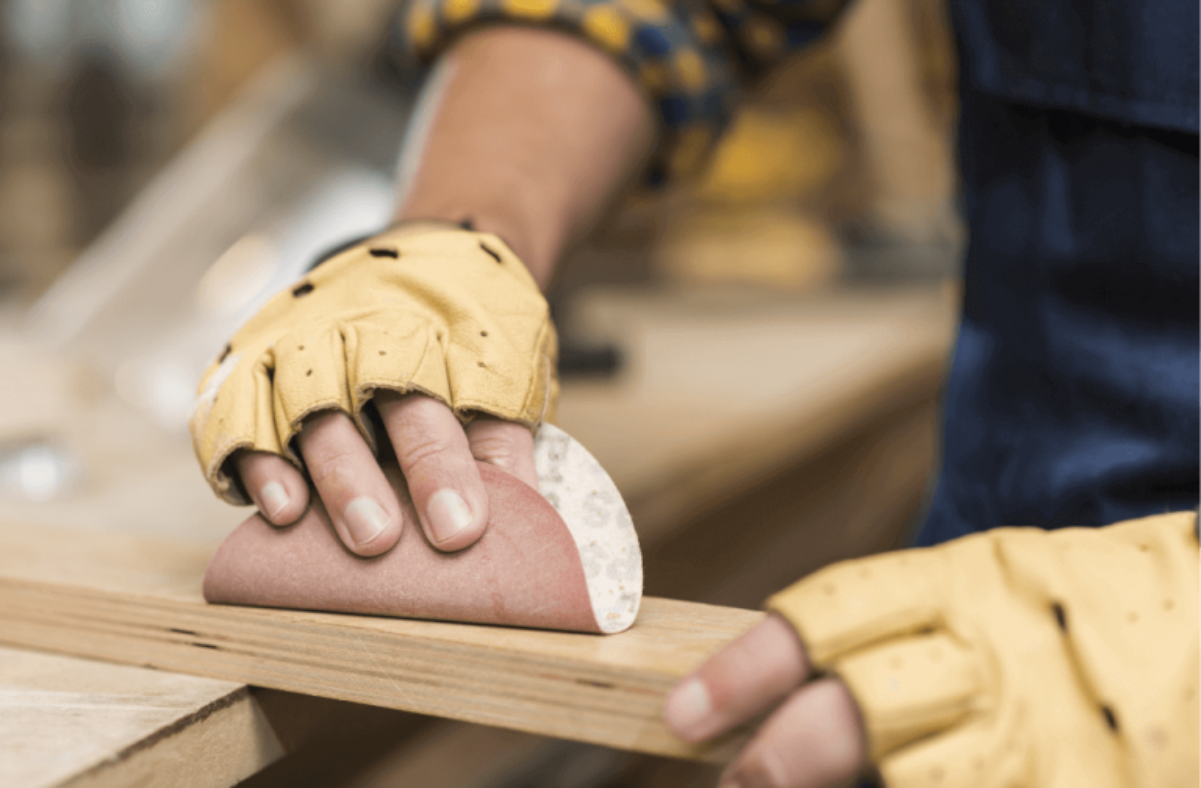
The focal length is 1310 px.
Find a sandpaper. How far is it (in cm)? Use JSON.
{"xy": [469, 577], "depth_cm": 35.2}
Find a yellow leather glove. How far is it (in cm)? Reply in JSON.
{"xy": [382, 343], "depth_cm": 36.0}
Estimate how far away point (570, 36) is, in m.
0.482
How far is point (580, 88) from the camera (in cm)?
47.7
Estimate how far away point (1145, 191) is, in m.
0.403
